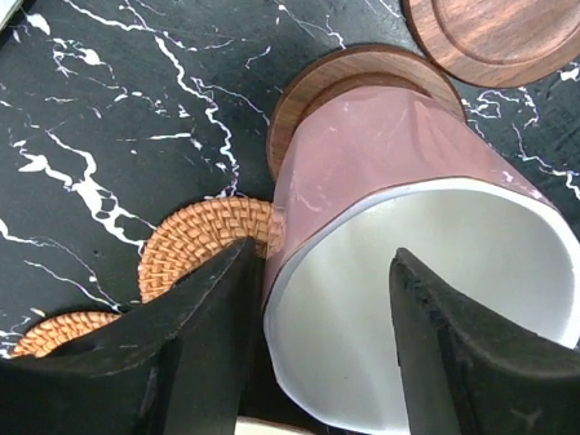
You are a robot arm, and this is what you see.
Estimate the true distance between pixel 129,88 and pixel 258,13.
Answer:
6.3 cm
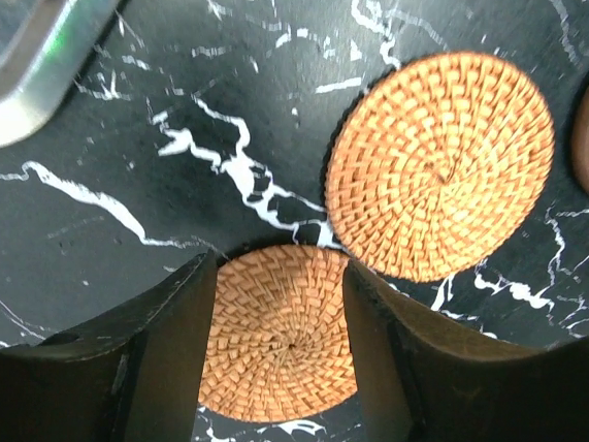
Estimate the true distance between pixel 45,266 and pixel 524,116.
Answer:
19.9 cm
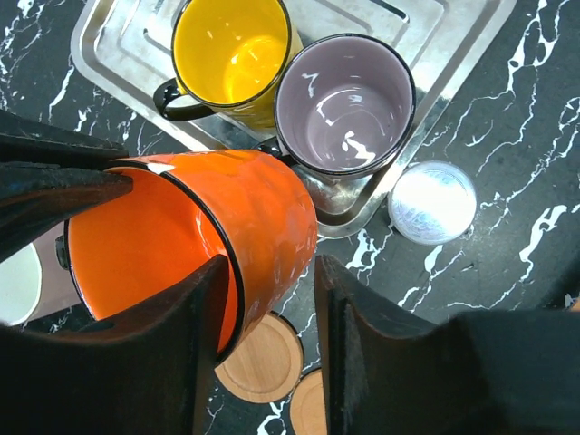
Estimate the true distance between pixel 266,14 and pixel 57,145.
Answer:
20.7 cm
